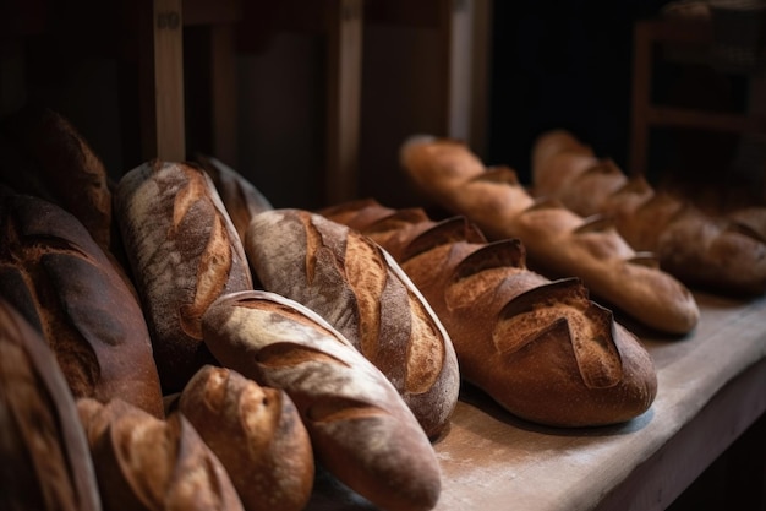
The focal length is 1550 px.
the stacked bread at pixel [515, 320] depth value: 1.26 m
true width of the stacked bread at pixel [515, 320]: 0.10 m
